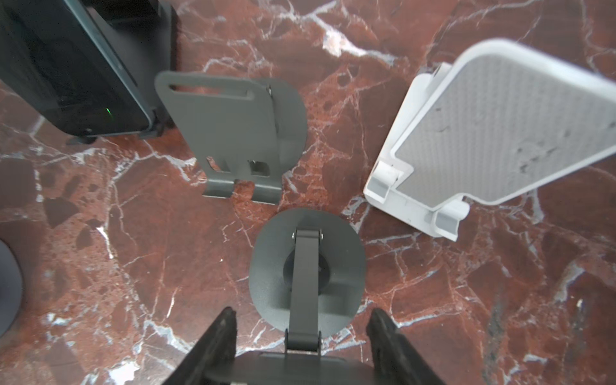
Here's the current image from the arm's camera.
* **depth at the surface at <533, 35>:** 18 cm.
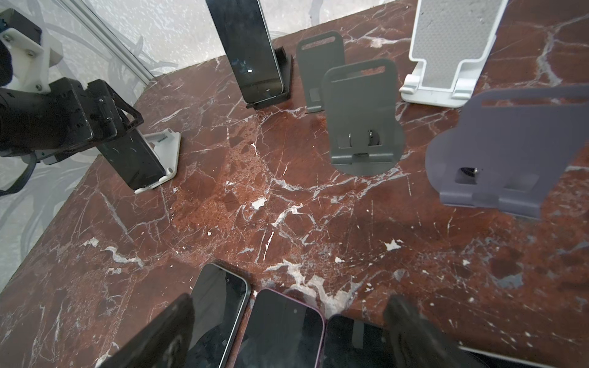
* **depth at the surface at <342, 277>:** 19 cm.
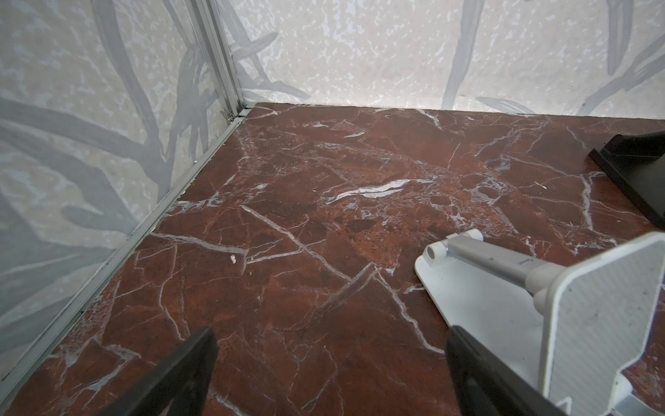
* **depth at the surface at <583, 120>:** 33 cm.
